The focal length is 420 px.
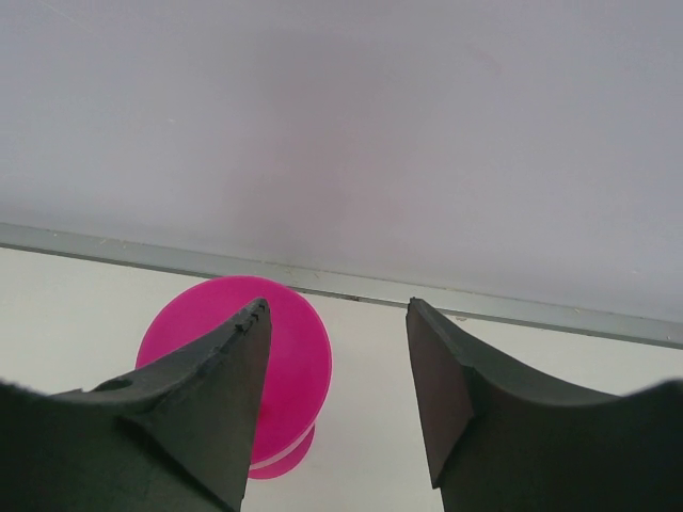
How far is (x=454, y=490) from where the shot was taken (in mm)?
89

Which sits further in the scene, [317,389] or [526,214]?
[526,214]

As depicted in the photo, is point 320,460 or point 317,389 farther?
point 320,460

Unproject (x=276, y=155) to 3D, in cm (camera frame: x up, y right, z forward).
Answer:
(7.0, -4.5, 28.1)

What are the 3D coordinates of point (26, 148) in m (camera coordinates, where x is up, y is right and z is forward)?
(0.082, -0.235, 0.304)

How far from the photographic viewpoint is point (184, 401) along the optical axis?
0.220 ft

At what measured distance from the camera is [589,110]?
22.4cm

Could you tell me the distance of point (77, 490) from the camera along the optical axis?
0.05 metres

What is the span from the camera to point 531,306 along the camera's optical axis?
0.41 m

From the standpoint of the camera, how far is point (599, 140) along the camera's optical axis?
240 mm

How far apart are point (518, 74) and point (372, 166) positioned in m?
0.10

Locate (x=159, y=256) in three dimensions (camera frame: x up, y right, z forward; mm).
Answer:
(2, -177, 398)

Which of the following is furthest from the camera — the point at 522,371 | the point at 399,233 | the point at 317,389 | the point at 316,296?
the point at 316,296

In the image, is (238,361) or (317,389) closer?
(238,361)

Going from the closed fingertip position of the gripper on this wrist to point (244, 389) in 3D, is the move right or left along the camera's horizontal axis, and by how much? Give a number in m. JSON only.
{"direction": "left", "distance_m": 0.024}

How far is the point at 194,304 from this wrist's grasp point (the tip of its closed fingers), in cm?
7.7

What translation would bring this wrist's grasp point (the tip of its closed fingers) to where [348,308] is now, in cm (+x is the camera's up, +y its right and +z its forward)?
(-2.7, 0.6, 22.4)

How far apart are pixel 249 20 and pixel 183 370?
18.6 centimetres

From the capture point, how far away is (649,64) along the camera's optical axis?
0.20 meters

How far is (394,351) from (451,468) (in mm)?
268

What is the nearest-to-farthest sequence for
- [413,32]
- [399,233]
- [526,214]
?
1. [413,32]
2. [526,214]
3. [399,233]

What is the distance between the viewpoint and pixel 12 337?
13.23 inches

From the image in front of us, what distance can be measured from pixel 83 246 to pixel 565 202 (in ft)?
1.37

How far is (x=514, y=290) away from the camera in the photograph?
0.39 metres

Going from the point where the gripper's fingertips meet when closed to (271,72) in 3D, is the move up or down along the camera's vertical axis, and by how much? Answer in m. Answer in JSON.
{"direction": "up", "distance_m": 0.121}

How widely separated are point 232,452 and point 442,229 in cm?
26.4

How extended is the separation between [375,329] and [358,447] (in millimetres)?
98
